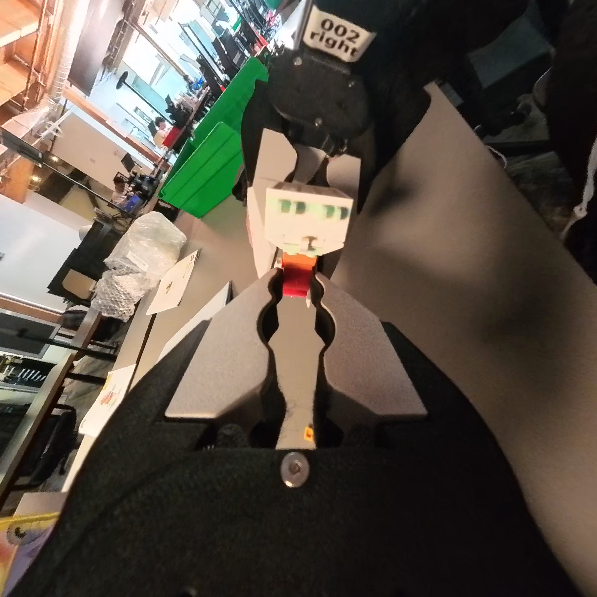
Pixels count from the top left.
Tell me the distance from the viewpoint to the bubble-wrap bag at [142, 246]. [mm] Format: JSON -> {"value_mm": 534}
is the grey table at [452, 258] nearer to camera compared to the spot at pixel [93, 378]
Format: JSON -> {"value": true}
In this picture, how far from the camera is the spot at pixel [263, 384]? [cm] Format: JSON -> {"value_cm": 7.1}
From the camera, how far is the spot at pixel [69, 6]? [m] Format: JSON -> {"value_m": 4.092}
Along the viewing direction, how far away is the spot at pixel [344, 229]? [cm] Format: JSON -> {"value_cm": 9.9}
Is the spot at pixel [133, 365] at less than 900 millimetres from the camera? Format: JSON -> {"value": true}
